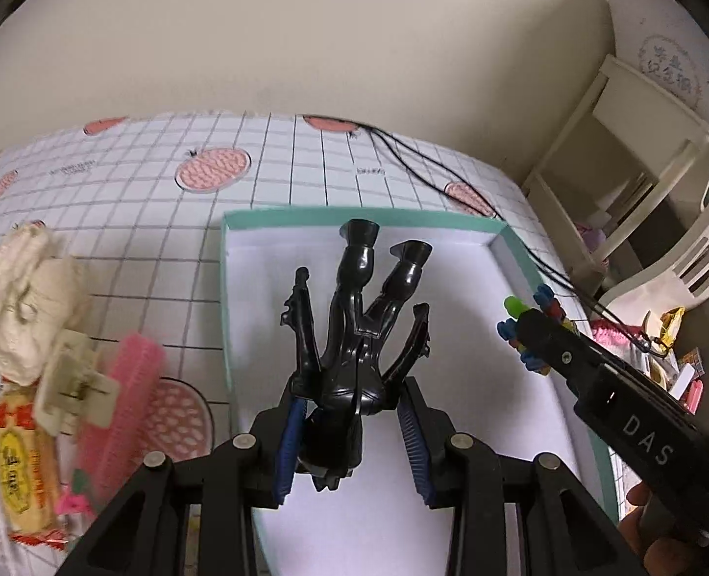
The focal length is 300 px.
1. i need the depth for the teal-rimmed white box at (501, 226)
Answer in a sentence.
The teal-rimmed white box at (501, 226) lies at roughly 24.2 cm from the camera.
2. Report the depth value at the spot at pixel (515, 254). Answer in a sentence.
The distance between the lens and the spot at pixel (515, 254) is 23.4 cm.
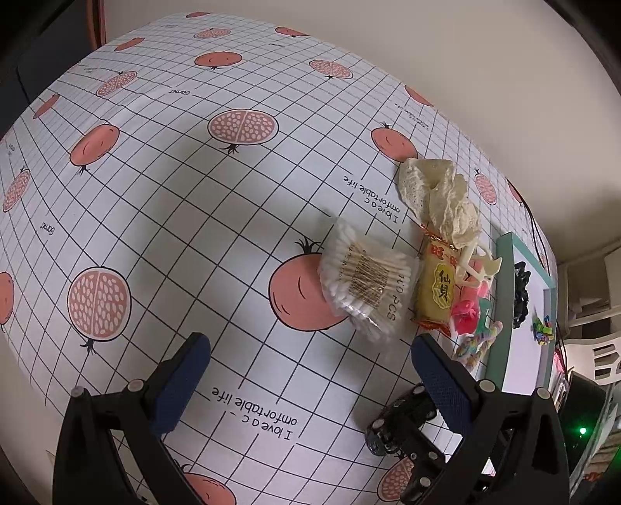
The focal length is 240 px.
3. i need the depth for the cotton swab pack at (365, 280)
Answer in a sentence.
The cotton swab pack at (365, 280) lies at roughly 16.1 cm from the camera.
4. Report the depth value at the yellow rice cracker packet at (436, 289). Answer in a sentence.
The distance between the lens and the yellow rice cracker packet at (436, 289) is 18.4 cm.
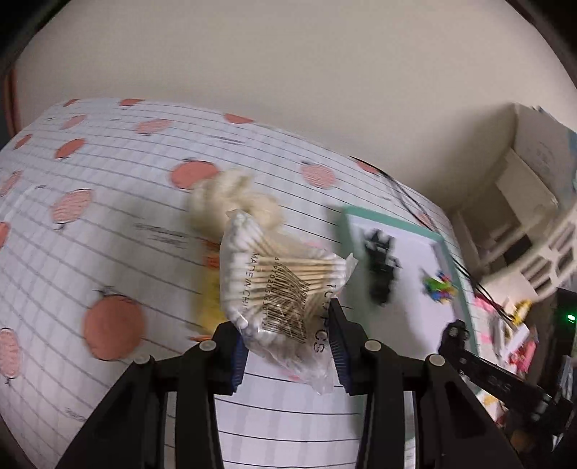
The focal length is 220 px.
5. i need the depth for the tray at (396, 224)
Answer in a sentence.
The tray at (396, 224) lies at roughly 31.9 cm from the camera.
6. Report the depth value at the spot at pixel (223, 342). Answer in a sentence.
The distance between the lens and the spot at pixel (223, 342) is 8.3 cm.
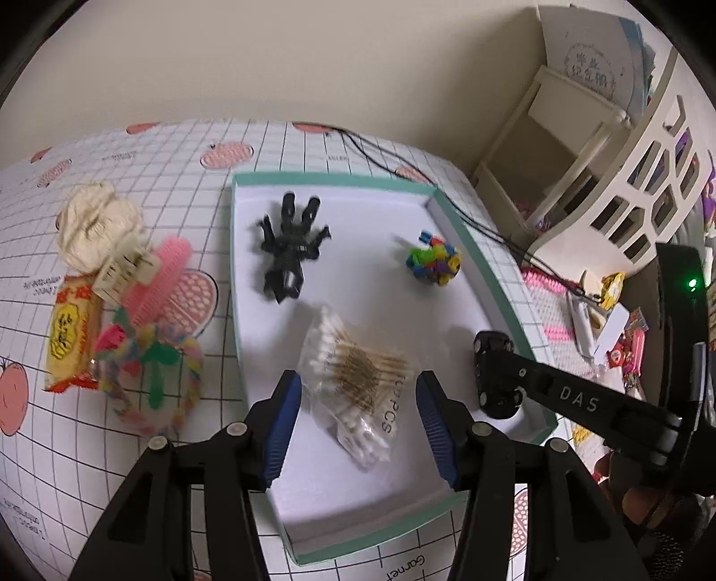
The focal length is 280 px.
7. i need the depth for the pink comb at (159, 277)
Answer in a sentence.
The pink comb at (159, 277) lies at roughly 15.0 cm from the camera.
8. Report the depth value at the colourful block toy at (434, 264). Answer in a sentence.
The distance between the lens and the colourful block toy at (434, 264) is 22.3 cm.
